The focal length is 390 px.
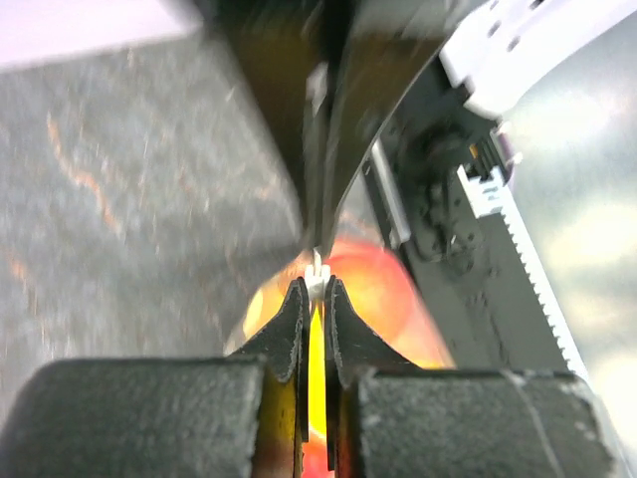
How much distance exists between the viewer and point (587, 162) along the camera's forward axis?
0.435 meters

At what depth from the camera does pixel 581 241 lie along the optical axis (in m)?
0.406

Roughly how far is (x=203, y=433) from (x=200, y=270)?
14.99 inches

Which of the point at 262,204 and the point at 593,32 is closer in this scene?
the point at 593,32

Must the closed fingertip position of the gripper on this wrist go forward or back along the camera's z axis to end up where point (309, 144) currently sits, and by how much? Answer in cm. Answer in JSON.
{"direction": "back", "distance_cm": 2.9}

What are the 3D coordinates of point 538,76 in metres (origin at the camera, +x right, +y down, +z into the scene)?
(0.152, -0.116, 0.273)

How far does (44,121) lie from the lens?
450mm

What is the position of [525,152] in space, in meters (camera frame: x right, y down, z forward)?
(0.228, -0.099, 0.439)

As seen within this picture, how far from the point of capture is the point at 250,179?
16.80 inches

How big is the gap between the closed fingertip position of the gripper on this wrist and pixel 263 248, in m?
0.260

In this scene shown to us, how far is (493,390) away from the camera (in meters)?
0.033

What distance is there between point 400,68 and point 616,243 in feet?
1.405

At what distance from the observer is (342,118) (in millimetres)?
110

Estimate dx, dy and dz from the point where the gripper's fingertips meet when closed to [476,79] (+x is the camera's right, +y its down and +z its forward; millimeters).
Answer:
(108, -131, 121)

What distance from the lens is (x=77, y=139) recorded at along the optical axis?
442mm

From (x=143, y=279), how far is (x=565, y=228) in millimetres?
440

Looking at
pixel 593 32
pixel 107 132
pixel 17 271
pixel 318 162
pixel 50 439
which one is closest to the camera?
pixel 50 439

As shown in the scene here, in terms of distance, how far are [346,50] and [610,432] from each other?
422mm

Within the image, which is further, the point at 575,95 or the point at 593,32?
the point at 575,95

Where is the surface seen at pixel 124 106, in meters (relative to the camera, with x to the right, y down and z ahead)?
(-0.235, -0.159, 0.457)

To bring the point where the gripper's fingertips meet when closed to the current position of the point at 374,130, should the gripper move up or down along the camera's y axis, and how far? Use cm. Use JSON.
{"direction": "up", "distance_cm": 5.1}

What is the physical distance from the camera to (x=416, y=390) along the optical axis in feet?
0.108

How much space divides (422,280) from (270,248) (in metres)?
0.157

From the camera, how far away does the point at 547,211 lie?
16.39 inches

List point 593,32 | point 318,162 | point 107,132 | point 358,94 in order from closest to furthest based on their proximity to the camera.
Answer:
point 358,94 < point 318,162 < point 593,32 < point 107,132

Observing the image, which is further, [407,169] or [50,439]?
[407,169]

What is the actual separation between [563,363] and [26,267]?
0.537 meters
